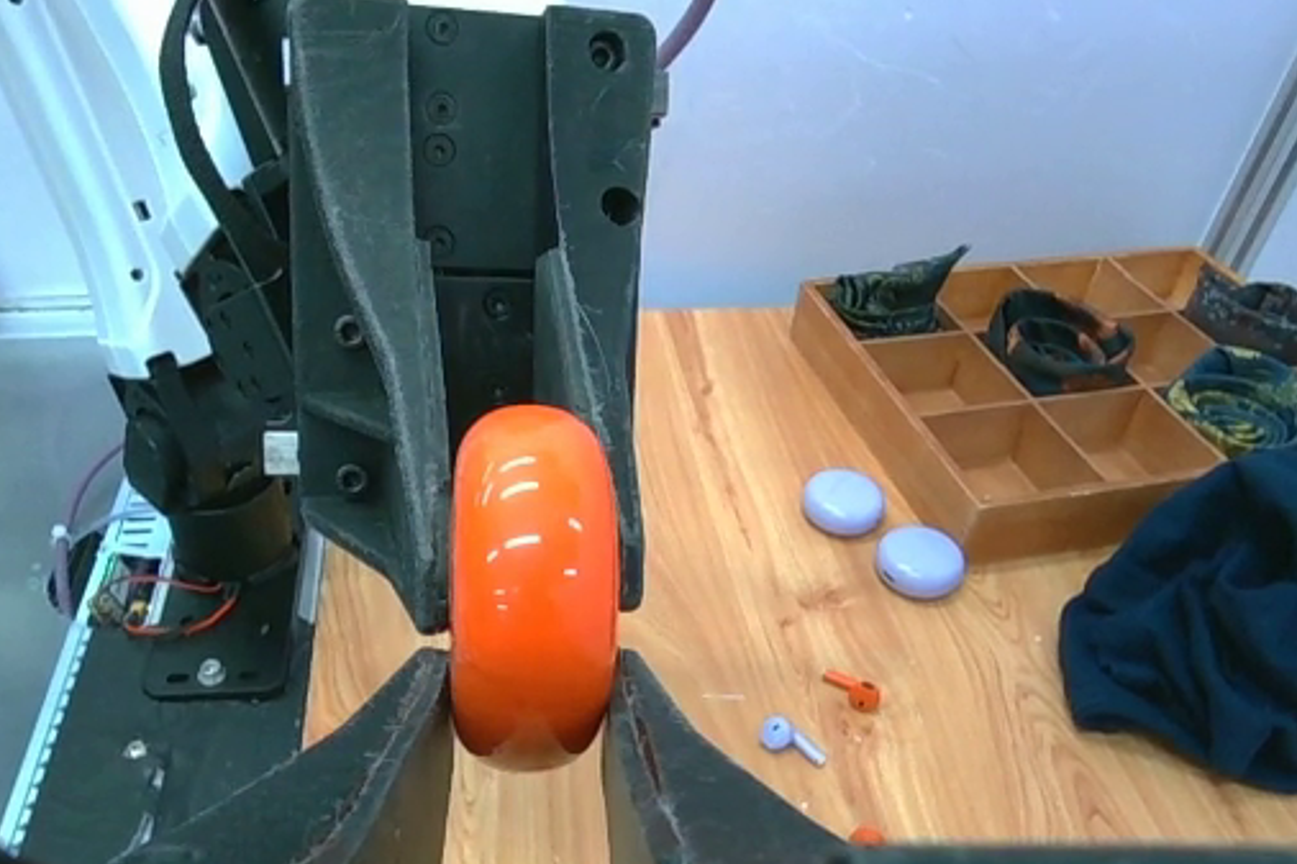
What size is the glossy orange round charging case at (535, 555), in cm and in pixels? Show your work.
Actual size ≈ 4.5 cm
Edges: (535, 406), (535, 767)
Apparent size = 767 - 406 = 361 px
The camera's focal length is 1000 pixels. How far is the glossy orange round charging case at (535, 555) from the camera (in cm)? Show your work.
Distance = focal length × actual size / apparent size = 1000 × 4.5 / 361 = 12.5 cm
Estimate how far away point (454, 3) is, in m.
0.198
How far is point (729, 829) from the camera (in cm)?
8.2
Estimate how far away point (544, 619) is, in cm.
11.3
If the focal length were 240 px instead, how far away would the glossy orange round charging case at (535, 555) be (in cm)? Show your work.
Distance = focal length × actual size / apparent size = 240 × 4.5 / 361 = 3.0 cm
